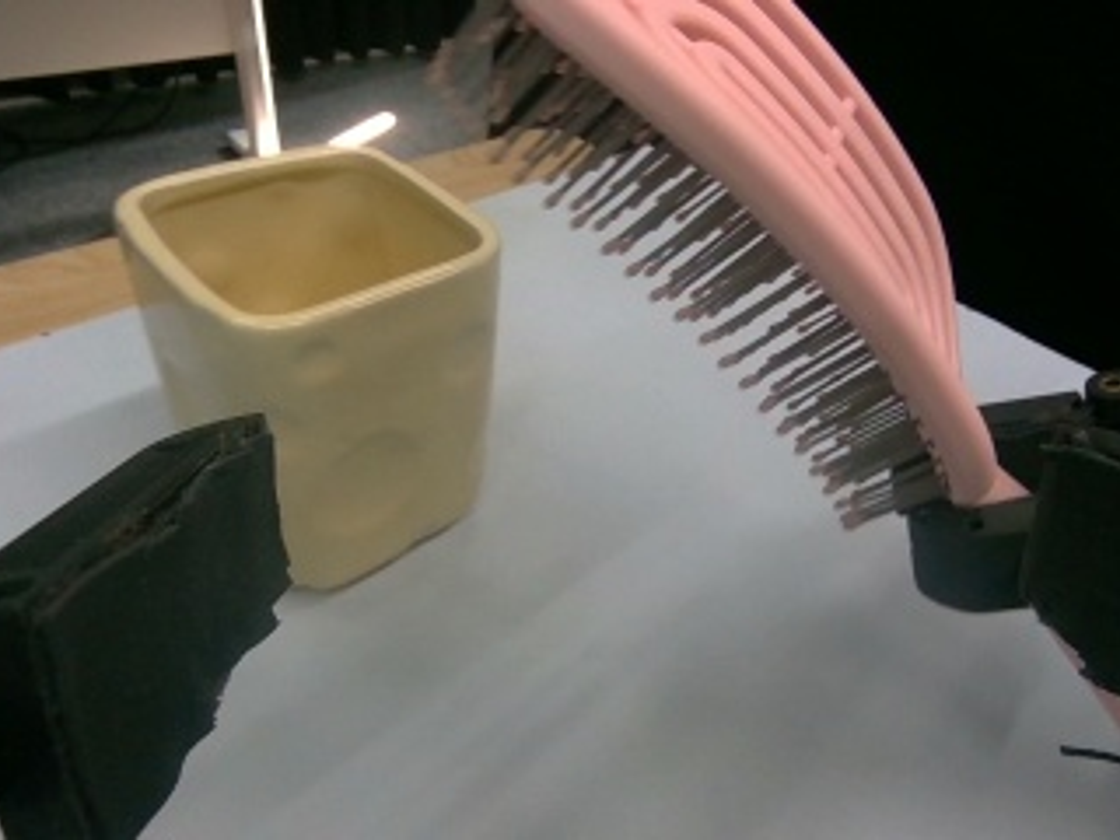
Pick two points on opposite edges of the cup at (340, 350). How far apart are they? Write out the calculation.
Physical size ≈ 13.0 cm
Opposite edges: (284, 154), (399, 554)
Size in the image = √((399 - 284)² + (554 - 154)²) = 416 px
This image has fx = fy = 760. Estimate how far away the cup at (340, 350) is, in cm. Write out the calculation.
Depth = focal length · physical size / size in the image = 760 · 13.0 / 416 = 23.8 cm
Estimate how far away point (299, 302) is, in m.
0.259
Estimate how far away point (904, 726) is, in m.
0.243
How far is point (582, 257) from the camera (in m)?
0.427
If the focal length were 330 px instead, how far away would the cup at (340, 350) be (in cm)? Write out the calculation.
Depth = focal length · physical size / size in the image = 330 · 13.0 / 416 = 10.3 cm
